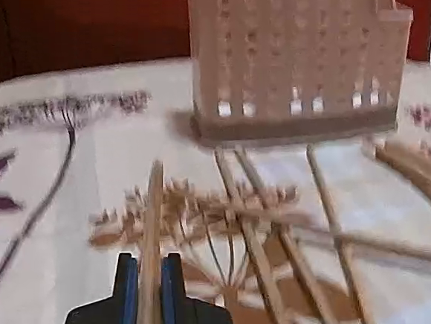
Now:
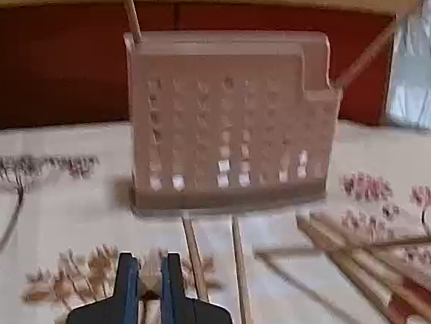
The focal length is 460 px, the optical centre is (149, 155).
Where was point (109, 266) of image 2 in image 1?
[184, 204]
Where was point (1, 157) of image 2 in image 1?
[43, 98]
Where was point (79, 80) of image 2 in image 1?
[117, 20]
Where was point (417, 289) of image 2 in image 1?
out of view
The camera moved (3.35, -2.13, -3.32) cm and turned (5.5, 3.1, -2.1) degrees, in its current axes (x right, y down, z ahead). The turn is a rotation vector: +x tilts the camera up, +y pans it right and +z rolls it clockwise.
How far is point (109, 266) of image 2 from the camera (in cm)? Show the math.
Same point in image 1: (184, 204)
Lens distortion: small
With the camera's turn undone = (184, 204) rotated by (-5.5, -3.1, 2.1) degrees = (157, 250)
Disparity in x = 157 - 109 = 48 px
Pixels from centre = 157 - 149 = 8 px
Depth = (focal length × move right - pixels from centre × move ahead) / disparity = (460 × 3.35 - 8 × (-3.32)) / 48 = (1541 - (-26.56)) / 48 = 1567.56 / 48 = 32.7 cm
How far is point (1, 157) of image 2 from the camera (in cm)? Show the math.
Same point in image 1: (43, 98)
Lens distortion: too large to triangulate
Depth by eye ≈ 52.5 cm
